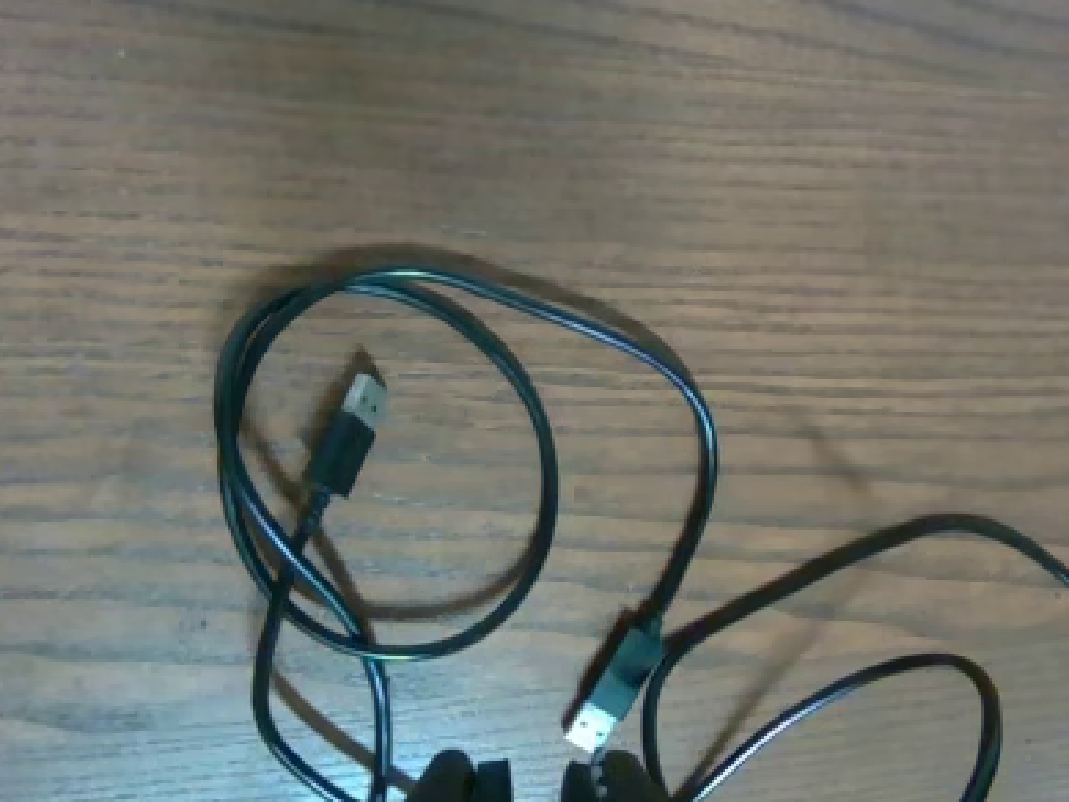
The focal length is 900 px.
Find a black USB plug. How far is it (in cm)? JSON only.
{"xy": [344, 446], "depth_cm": 24.6}
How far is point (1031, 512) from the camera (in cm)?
31.2
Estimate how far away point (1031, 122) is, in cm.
30.3
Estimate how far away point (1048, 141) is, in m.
0.305
